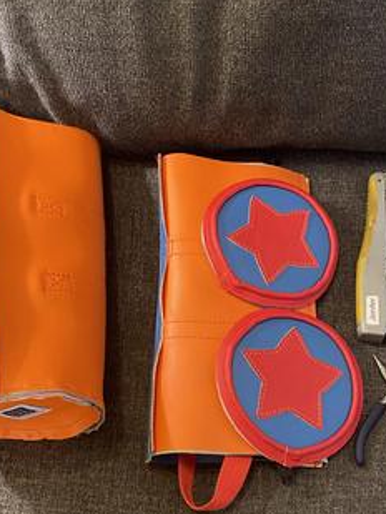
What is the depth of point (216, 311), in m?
0.826
